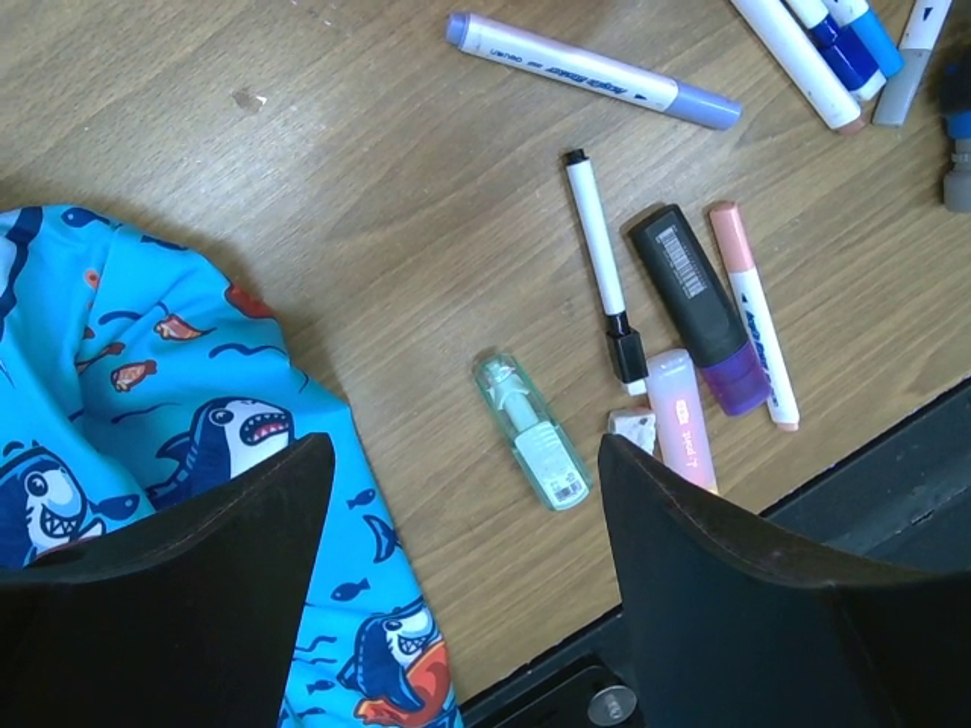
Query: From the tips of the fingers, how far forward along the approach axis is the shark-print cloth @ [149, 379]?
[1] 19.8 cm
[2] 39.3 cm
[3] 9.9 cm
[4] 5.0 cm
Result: 4
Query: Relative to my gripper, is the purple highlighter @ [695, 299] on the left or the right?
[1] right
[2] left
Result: 1
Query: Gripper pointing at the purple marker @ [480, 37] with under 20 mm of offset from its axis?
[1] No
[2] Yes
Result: 1
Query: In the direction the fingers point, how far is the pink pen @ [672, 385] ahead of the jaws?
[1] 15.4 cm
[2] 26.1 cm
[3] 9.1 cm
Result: 3
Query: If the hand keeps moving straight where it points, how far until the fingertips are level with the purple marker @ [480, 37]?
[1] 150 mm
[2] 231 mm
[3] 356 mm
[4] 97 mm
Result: 1
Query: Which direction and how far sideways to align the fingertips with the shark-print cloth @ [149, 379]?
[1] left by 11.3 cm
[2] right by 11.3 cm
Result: 1
